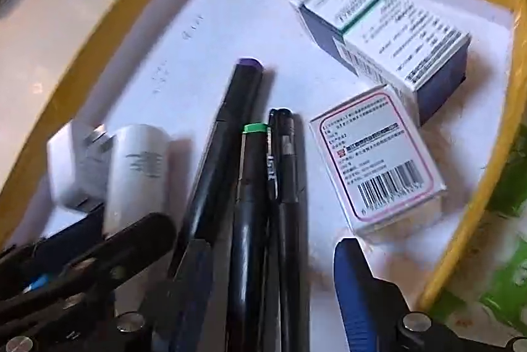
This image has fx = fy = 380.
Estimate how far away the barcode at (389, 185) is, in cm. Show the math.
True span ≈ 2.0 cm
Edges: (362, 198), (419, 172)
Span in the image = √((419 - 362)² + (198 - 172)²) = 63 px
Distance from the camera = focal length × true span / span in the image = 380 × 2.0 / 63 = 12.1 cm
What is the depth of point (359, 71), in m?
0.163
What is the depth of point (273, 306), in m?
0.150
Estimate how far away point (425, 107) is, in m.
0.141
